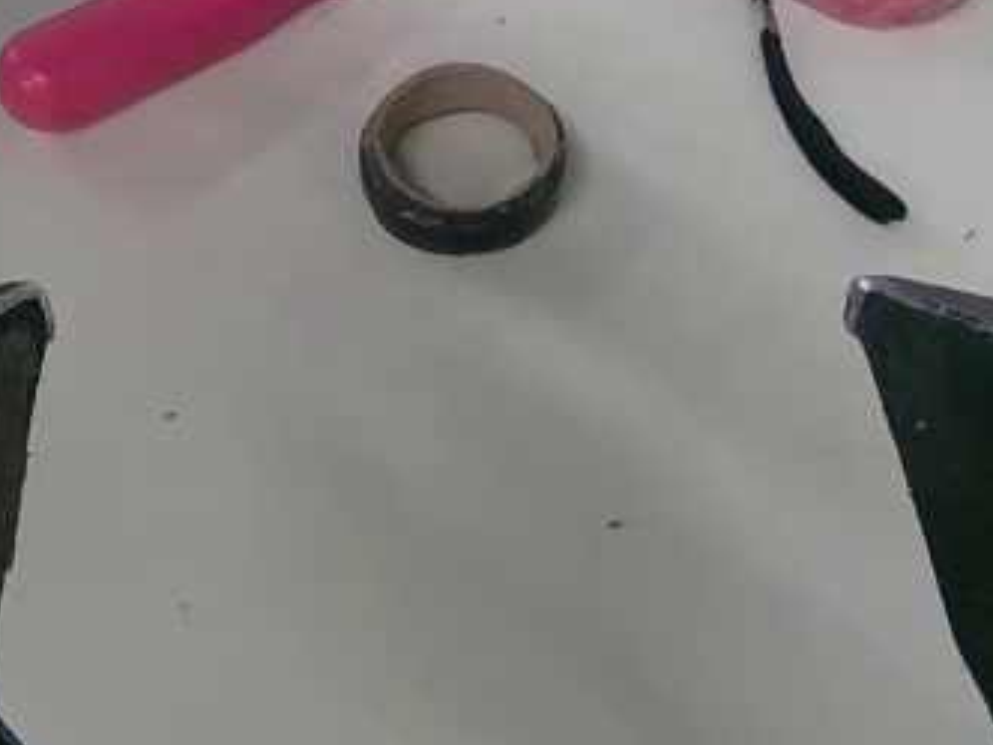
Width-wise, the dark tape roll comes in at 4.3 cm.
